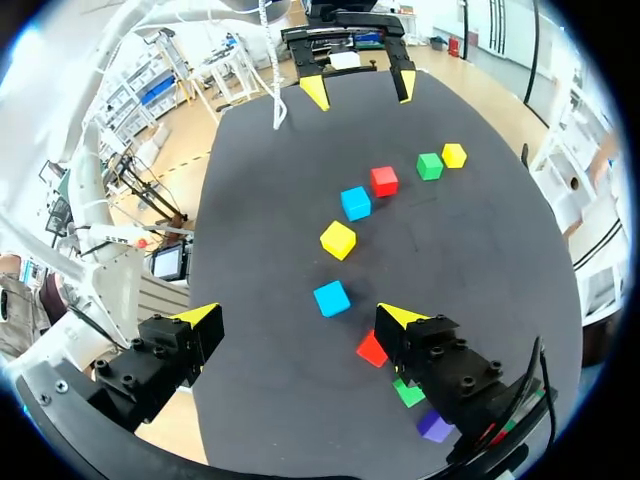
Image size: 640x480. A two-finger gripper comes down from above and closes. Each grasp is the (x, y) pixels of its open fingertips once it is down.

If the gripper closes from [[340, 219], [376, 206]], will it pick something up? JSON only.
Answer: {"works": true}

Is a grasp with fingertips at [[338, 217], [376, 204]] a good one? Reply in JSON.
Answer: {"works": true}

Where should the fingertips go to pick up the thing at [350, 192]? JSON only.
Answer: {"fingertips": [[338, 214], [373, 201]]}

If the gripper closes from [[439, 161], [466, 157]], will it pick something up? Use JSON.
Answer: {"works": true}

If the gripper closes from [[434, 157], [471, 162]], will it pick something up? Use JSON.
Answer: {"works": true}

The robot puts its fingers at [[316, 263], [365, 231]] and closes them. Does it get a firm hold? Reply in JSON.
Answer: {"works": true}

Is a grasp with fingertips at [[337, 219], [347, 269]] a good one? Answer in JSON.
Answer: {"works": true}

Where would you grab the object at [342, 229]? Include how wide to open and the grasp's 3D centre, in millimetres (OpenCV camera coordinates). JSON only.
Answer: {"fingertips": [[320, 266], [356, 223]], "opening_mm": 72, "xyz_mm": [41, 15, 261]}

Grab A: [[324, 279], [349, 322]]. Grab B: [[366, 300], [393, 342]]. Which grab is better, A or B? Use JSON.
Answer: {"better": "A", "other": "misses"}

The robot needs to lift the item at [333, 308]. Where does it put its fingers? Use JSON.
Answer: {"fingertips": [[313, 310], [354, 292]]}

